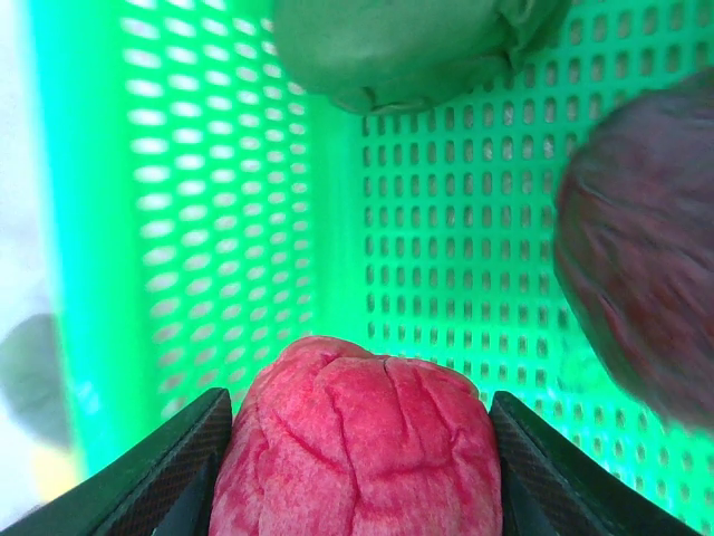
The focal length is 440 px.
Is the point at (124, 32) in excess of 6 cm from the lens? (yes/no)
yes
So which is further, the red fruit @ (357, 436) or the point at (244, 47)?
point at (244, 47)
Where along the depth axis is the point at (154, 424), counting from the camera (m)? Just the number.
0.12
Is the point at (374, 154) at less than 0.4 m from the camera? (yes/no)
yes
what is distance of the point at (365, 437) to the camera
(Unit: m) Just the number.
0.08
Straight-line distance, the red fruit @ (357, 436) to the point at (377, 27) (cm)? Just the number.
10
